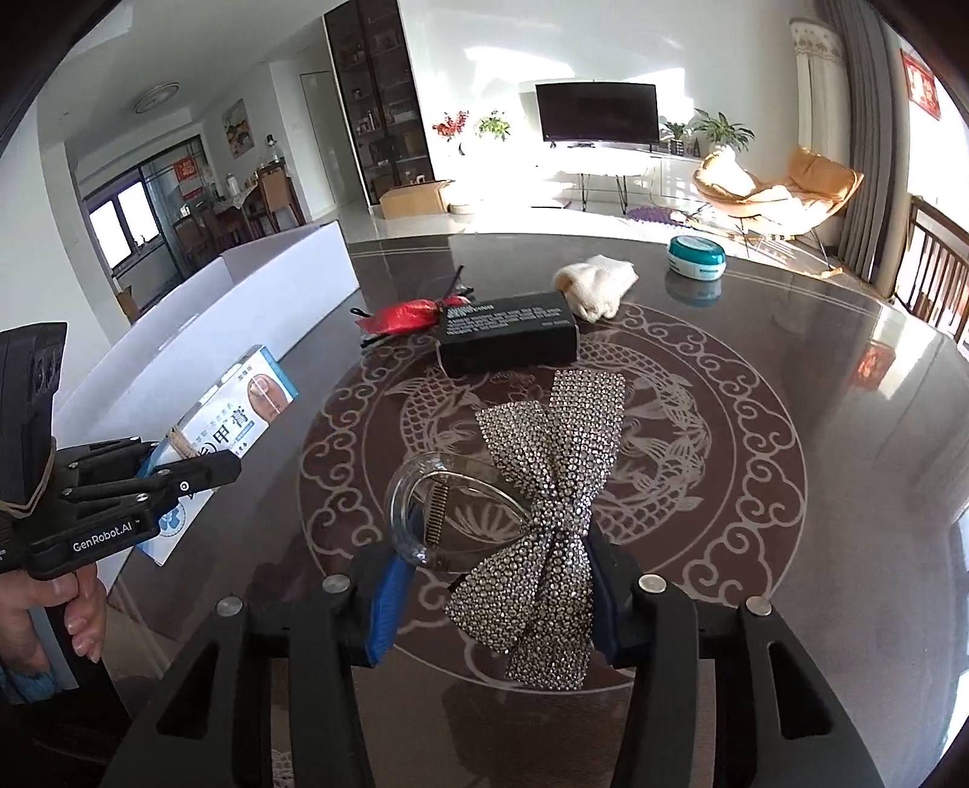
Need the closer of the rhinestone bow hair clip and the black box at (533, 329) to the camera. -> the rhinestone bow hair clip
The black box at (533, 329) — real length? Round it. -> 0.10 meters
